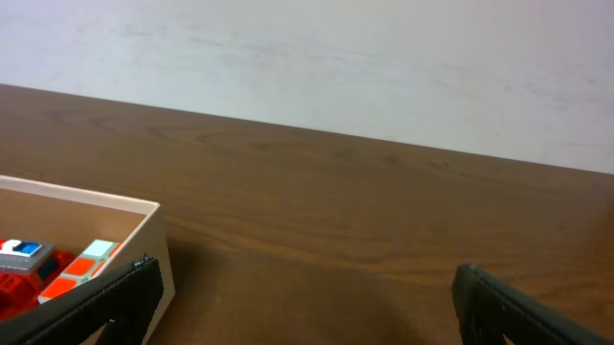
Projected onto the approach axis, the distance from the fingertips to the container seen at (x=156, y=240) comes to 11.2 centimeters.
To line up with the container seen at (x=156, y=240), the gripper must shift left.
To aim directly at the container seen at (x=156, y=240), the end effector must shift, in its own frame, down.
